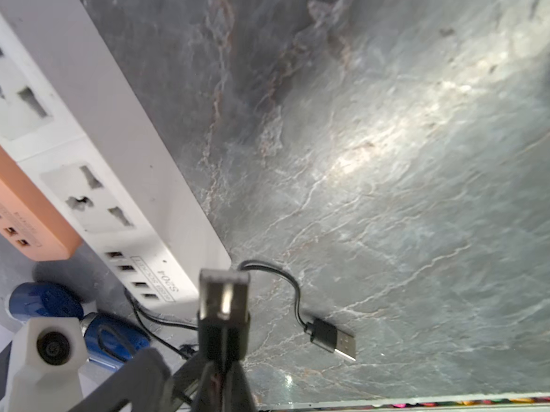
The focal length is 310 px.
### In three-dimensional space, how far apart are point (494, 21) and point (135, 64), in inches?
4.2 inches or so.

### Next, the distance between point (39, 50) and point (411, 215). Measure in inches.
Roughly 5.4 inches in a straight line.

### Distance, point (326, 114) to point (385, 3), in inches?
approx 1.3 inches

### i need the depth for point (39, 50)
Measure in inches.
Close to 3.3 inches.

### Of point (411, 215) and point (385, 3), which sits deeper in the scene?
That would be point (411, 215).

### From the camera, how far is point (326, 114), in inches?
That's 4.3 inches.

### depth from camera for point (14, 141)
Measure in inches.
Around 4.2 inches.

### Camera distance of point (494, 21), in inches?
Looks like 3.4 inches.

